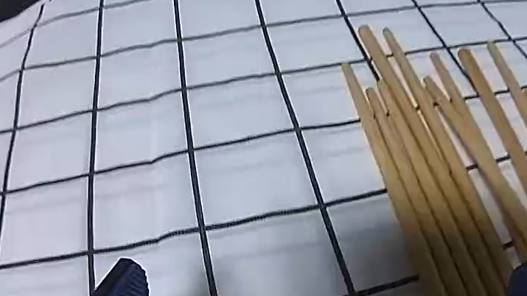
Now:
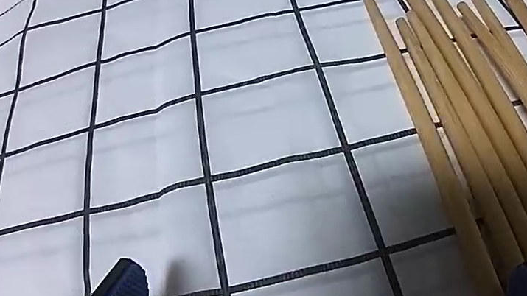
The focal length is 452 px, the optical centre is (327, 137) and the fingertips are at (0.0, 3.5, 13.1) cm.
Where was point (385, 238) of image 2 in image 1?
[355, 284]
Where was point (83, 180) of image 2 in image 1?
[85, 222]
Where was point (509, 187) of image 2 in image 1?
[461, 243]
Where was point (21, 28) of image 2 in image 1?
[17, 66]
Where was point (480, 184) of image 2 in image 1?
[437, 239]
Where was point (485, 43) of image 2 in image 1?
[445, 112]
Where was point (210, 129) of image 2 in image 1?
[202, 184]
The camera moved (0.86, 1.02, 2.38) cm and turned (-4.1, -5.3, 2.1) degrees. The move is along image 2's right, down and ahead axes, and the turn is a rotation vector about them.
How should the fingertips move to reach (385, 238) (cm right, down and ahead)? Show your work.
Same point in image 1: (355, 284)
Lens distortion: small
Corrected for the turn = (355, 284) rotated by (4.1, 5.3, -2.1) degrees = (401, 248)
Parallax in x = 401 - 385 = 16 px
Pixels from centre = 401 - 327 = 74 px
Depth = (focal length · move right - pixels from centre · move ahead) / parallax = (452 · 0.86 - 74 · 2.38) / 16 = (388.72 - 176.12) / 16 = 212.6 / 16 = 13.3 cm
Right of the camera = (x - centre x) · depth / focal length = (385 - 327) · 13.3 / 452 = 1.7 cm
Down from the camera = (y - centre y) · depth / focal length = (238 - 137) · 13.3 / 452 = 3.0 cm
Offset = (right, down, depth) - fingertips = (1.7, 3.0, 13.3) - (0.0, 3.5, 13.1) = (1.7, -0.5, 0.2) cm
Between the fingers? yes
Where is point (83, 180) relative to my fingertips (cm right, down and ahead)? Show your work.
Same point in image 1: (85, 222)
Lens distortion: noticeable, but triangulation still works here
Corrected for the turn = (85, 222) rotated by (4.1, 5.3, -2.1) degrees = (141, 194)
Parallax in x = 141 - 83 = 58 px
Pixels from centre = 141 - 327 = -186 px
Depth = (focal length · move right - pixels from centre · move ahead) / parallax = (452 · 0.86 - (-186) · 2.38) / 58 = (388.72 - (-442.68)) / 58 = 831.4 / 58 = 14.3 cm
Right of the camera ≈ -8.7 cm
Down from the camera ≈ 1.5 cm
Offset = (right, down, depth) - fingertips = (-8.7, 1.5, 14.3) - (0.0, 3.5, 13.1) = (-8.7, -2.0, 1.2) cm
Between the fingers? no
